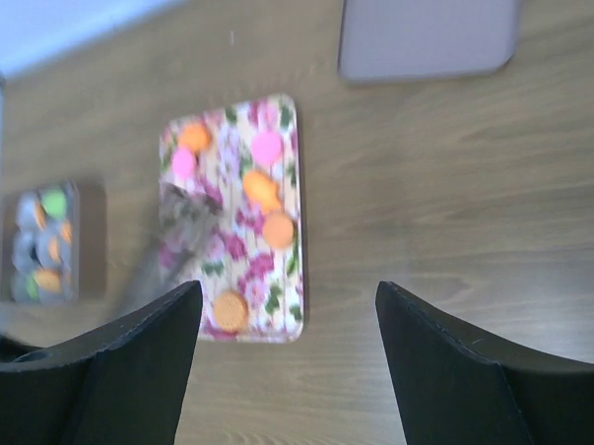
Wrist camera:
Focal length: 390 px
In this gripper-camera shot, is the orange dotted cookie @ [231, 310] positioned more than 250 millimetres from the fingertips, measured point to point? True or false?
true
the spot where the flowered tray @ [239, 263] is: what camera-relative move (left/right, up/down, forward/back) gets the orange dotted cookie @ [231, 310] there? I need it in mm.
10 right, 60 up, 12 forward
